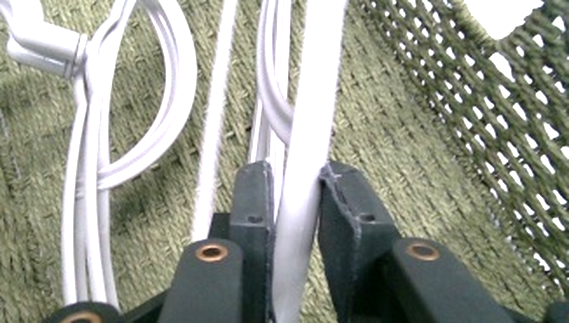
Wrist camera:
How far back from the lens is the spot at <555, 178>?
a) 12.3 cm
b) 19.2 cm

b

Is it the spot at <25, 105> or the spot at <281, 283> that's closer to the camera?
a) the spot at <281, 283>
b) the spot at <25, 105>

a

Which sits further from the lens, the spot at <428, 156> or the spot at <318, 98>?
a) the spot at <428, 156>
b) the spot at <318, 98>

a

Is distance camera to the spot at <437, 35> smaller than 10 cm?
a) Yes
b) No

b

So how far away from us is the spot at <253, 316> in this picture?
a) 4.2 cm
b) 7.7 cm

b

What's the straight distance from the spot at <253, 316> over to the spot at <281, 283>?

1.3 cm

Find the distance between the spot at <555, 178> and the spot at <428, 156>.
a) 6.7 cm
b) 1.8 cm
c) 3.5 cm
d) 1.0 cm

a

